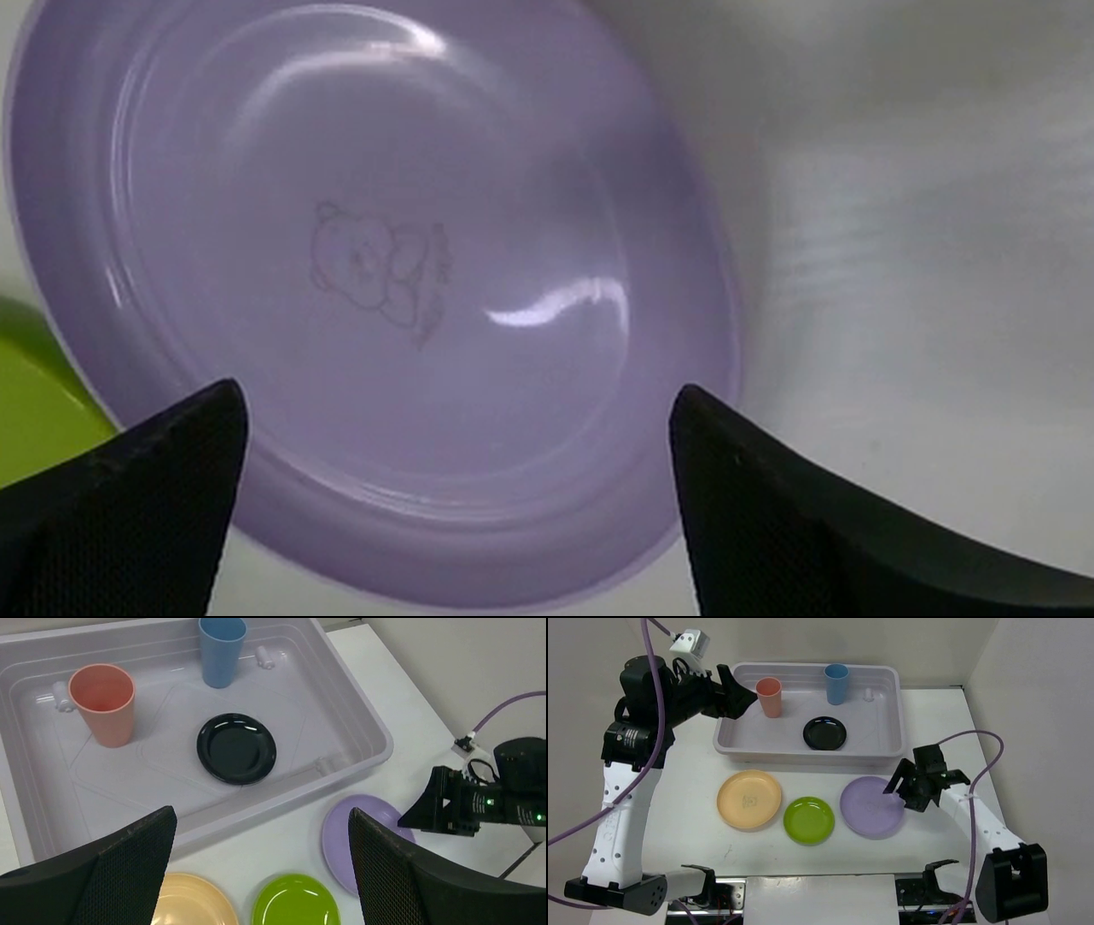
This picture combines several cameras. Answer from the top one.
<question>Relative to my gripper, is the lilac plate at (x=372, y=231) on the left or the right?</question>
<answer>Left.</answer>
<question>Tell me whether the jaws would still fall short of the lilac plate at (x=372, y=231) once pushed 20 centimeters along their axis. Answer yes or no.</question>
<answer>No.</answer>
